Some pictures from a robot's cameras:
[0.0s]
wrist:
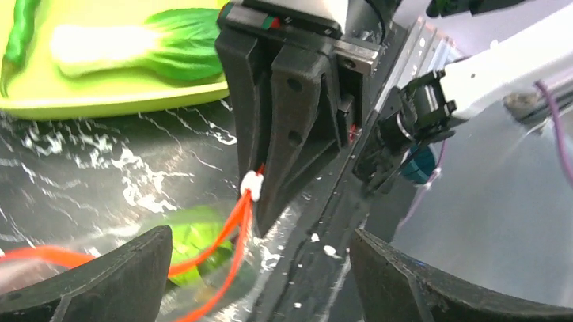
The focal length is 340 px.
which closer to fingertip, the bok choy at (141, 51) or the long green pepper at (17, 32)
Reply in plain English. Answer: Closer one's the bok choy.
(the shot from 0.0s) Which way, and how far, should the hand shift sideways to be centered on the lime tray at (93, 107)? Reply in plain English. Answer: Roughly 18.4 cm left for the lime tray at (93, 107).
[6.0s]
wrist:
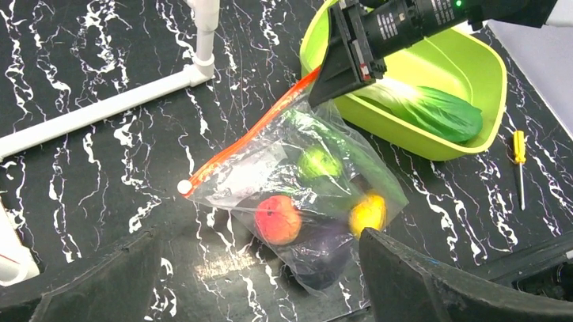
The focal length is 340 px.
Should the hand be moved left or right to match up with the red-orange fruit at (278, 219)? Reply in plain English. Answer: Right, as far as I can tell.
